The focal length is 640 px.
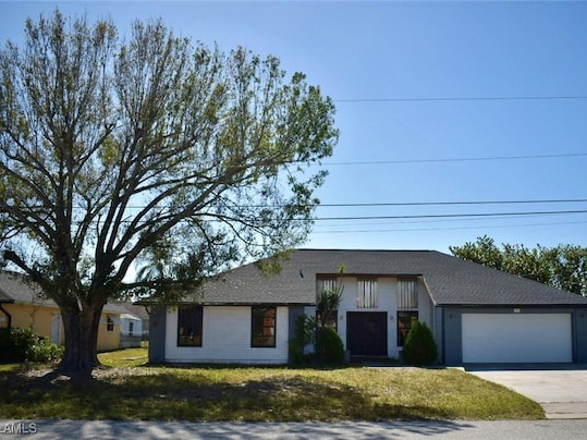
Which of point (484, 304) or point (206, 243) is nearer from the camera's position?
point (206, 243)

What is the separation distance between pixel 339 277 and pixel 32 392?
53.5ft

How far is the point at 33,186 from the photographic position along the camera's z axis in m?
18.1

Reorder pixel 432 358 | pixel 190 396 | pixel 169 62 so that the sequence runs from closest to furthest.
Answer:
pixel 190 396 → pixel 169 62 → pixel 432 358

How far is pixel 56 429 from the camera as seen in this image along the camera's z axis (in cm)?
1110

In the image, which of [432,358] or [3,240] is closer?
[3,240]

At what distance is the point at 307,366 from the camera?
82.3 feet

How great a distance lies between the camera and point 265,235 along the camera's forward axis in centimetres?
2031

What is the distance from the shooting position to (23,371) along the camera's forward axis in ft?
61.9

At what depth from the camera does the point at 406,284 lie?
1159 inches

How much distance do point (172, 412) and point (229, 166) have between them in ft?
26.4

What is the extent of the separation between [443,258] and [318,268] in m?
7.04

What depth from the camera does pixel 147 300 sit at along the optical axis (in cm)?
2038

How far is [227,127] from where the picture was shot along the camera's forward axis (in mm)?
18855

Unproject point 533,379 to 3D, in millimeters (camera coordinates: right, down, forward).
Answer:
(7517, 5007, 19981)

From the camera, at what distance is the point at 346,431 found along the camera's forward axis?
11.2 metres

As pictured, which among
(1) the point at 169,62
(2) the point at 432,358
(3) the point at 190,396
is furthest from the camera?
(2) the point at 432,358

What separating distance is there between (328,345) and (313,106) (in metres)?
11.1

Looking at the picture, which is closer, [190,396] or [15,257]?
[190,396]

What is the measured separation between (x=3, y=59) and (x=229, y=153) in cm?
646

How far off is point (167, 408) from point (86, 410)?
1.58 meters

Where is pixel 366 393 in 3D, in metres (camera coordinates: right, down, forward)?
(1.84, 4.39, 16.23)

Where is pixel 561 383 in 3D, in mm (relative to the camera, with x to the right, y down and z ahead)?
(7905, 4838, 18764)
